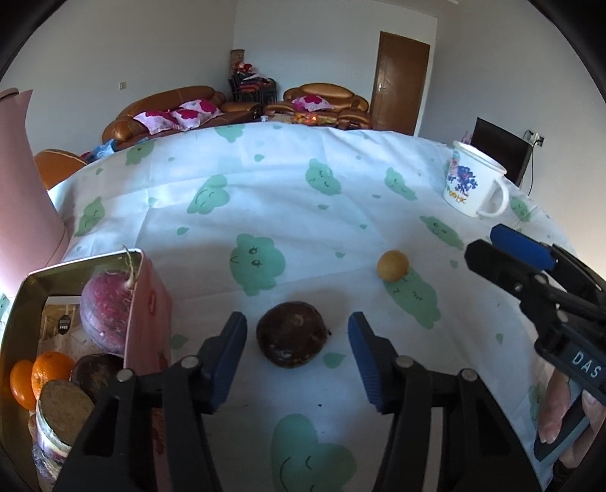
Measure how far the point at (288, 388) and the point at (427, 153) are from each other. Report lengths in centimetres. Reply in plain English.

Roughly 42.1 cm.

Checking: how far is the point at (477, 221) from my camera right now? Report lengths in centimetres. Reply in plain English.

About 27.3 cm from the camera.

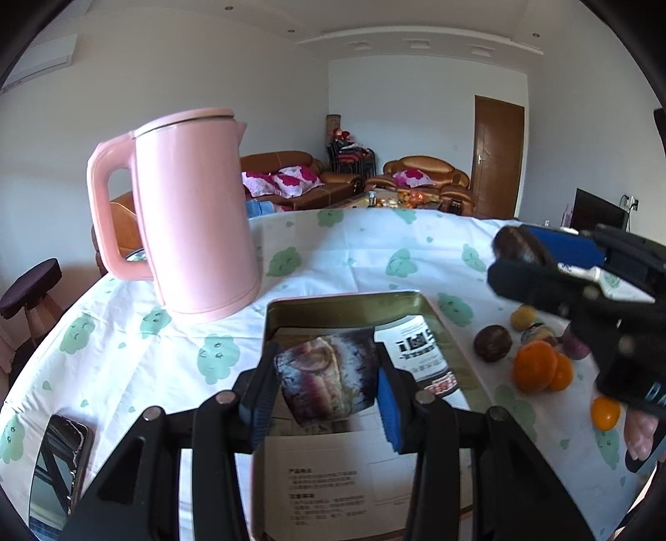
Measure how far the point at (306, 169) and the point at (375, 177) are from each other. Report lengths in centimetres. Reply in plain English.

Roughly 100.5 cm.

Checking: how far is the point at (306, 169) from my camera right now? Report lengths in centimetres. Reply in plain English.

About 302.7 cm from the camera.

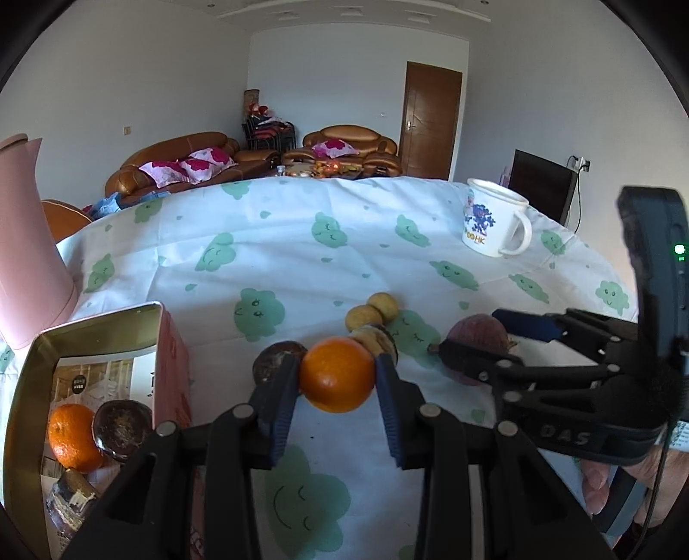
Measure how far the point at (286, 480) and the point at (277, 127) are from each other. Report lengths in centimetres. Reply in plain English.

Roughly 419.0 cm.

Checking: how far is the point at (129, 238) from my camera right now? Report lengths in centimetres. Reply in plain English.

About 26.4 cm from the camera.

